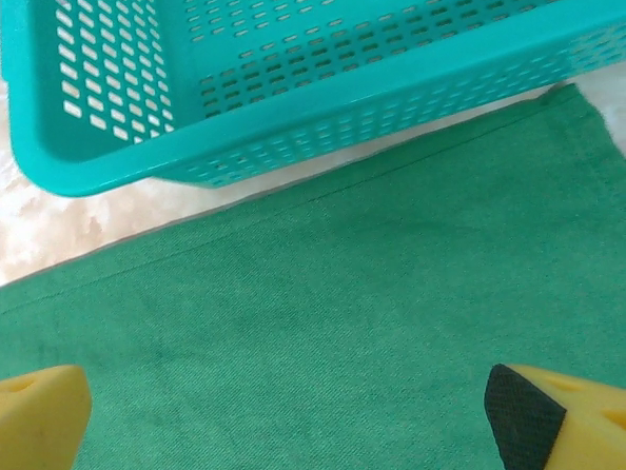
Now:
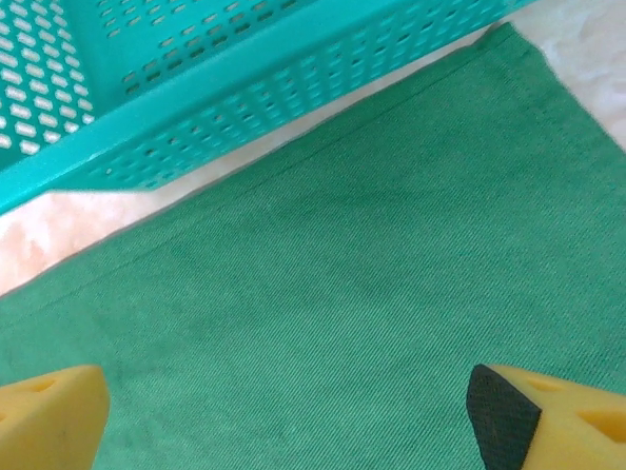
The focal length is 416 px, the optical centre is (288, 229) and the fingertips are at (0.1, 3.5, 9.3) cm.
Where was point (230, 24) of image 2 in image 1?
[308, 47]
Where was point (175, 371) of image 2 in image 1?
[213, 360]
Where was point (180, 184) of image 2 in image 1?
[242, 187]
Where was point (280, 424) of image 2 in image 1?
[307, 425]
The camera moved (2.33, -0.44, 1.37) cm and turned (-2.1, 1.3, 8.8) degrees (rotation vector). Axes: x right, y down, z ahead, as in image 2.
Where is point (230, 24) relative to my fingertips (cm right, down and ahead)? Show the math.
Match in image 1: (308, 47)
Lens distortion: small
With the camera's turn undone = (308, 47) rotated by (2.1, -1.3, -8.8) degrees = (269, 28)
Shift in x = 269 - 230 = 39 px
Pixels from centre = 269 - 288 = -19 px
Depth = (focal length * move right - pixels from centre * move ahead) / shift = (416 * 2.33 - (-19) * 1.37) / 39 = (969.28 - (-26.03)) / 39 = 995.31 / 39 = 25.5 cm
Right of the camera = (x - centre x) * depth / focal length = (230 - 288) * 25.5 / 416 = -3.6 cm
Down from the camera = (y - centre y) * depth / focal length = (24 - 229) * 25.5 / 416 = -12.6 cm
From the fingertips = (right, down, depth) - fingertips = (-3.6, -12.6, 25.5) - (0.1, 3.5, 9.3) = (-3.7, -16.1, 16.2) cm
Would the fingertips close on that exact spot? no
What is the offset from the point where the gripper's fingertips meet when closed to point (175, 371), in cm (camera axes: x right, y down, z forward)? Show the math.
Match in image 1: (213, 360)
Lens distortion: small
With the camera's turn undone = (213, 360) rotated by (2.1, -1.3, -8.8) degrees = (224, 354)
Shift in x = 224 - 175 = 49 px
Pixels from centre = 224 - 288 = -64 px
Depth = (focal length * move right - pixels from centre * move ahead) / shift = (416 * 2.33 - (-64) * 1.37) / 49 = (969.28 - (-87.68)) / 49 = 1056.96 / 49 = 21.6 cm
Right of the camera = (x - centre x) * depth / focal length = (175 - 288) * 21.6 / 416 = -5.9 cm
Down from the camera = (y - centre y) * depth / focal length = (371 - 229) * 21.6 / 416 = 7.4 cm
From the fingertips = (right, down, depth) - fingertips = (-5.9, 7.4, 21.6) - (0.1, 3.5, 9.3) = (-6.0, 3.9, 12.3) cm
Would the fingertips close on that exact spot? no
